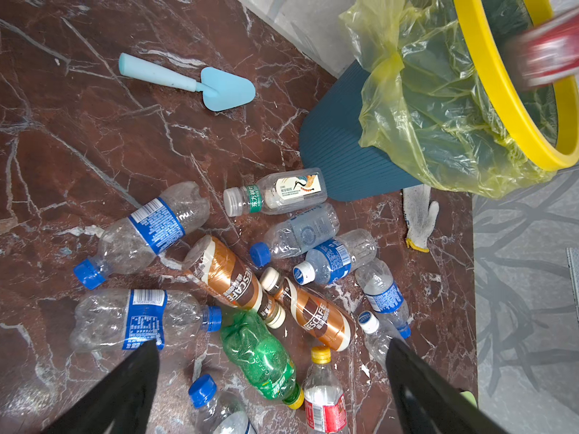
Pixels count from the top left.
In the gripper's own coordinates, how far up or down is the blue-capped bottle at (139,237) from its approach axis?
Down by 2.2 in
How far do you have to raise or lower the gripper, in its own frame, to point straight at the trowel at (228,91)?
Up by 3.1 in
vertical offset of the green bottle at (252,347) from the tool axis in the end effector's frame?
Down by 7.4 in
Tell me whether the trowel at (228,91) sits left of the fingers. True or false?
True
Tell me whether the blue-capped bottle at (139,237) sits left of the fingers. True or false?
True
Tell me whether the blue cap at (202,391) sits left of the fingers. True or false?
True
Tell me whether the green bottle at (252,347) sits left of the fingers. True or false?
True
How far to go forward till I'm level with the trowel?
15.4 in
